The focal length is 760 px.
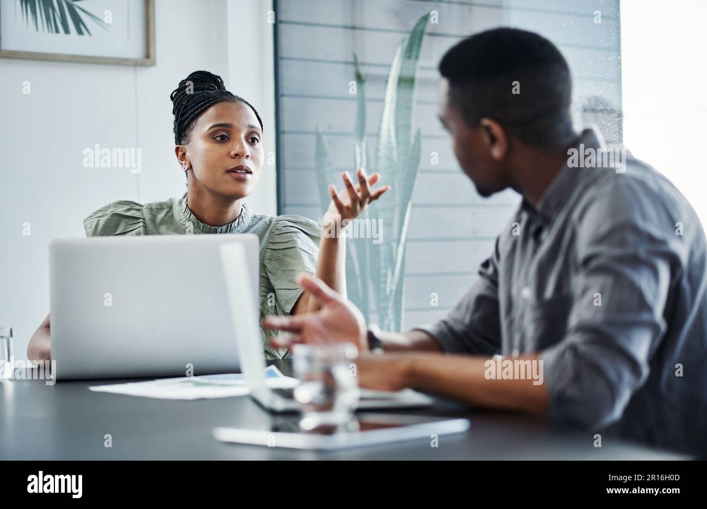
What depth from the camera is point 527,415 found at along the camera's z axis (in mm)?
1101

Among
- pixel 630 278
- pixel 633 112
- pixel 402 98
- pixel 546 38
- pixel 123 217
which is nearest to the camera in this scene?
pixel 630 278

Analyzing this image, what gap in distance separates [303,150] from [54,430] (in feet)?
8.09

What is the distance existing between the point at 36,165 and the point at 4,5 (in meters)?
0.65

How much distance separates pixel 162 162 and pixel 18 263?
735 millimetres

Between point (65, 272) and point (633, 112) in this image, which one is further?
point (633, 112)

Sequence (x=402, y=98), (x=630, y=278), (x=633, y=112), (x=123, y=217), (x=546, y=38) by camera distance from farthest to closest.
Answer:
(x=402, y=98)
(x=123, y=217)
(x=633, y=112)
(x=546, y=38)
(x=630, y=278)

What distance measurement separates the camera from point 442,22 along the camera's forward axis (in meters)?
3.03

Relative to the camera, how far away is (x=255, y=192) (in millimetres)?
3506

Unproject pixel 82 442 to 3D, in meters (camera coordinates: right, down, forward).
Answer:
(-0.37, 0.26, 1.04)

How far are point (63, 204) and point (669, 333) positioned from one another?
267 centimetres

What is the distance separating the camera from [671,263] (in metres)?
1.14

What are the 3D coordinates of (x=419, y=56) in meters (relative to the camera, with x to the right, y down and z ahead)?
(0.26, -0.79, 3.07)

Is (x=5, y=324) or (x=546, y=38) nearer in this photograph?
(x=546, y=38)

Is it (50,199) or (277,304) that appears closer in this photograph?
(277,304)

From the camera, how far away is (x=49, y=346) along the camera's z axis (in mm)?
2055

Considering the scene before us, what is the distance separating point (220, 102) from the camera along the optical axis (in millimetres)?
2461

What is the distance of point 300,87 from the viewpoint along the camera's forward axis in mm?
3461

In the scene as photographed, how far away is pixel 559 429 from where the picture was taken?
3.32 ft

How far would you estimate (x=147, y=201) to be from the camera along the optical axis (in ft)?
11.2

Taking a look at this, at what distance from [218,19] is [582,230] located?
2.67m

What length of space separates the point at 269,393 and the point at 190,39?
2569 millimetres

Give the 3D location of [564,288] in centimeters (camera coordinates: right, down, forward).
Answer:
(35, 6, 125)
